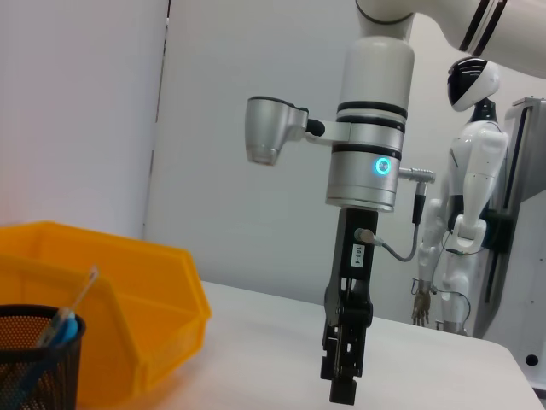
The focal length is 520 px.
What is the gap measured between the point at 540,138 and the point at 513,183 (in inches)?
6.83

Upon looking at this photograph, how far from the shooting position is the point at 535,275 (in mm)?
1803

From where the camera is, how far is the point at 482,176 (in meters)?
1.713

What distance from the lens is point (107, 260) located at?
0.557 metres

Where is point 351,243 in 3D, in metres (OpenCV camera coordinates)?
(0.068, 0.030, 0.421)

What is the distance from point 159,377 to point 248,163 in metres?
0.472

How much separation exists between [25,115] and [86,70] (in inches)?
5.00

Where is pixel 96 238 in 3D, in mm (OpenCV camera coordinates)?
(-183, 34, 562)

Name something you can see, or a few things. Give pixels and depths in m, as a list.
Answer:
- pen holder [34, 360]: 0.312 m
- yellow trash can [112, 295]: 0.411 m

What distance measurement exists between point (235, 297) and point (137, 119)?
0.319 m

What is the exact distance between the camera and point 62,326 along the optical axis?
13.75 inches

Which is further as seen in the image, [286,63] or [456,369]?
[286,63]

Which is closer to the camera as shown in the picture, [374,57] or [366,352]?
[374,57]

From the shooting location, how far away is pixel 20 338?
1.237 ft

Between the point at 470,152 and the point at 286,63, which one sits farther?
the point at 470,152

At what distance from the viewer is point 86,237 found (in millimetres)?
566

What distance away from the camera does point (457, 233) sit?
174.4 cm

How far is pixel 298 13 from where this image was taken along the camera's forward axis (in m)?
0.825
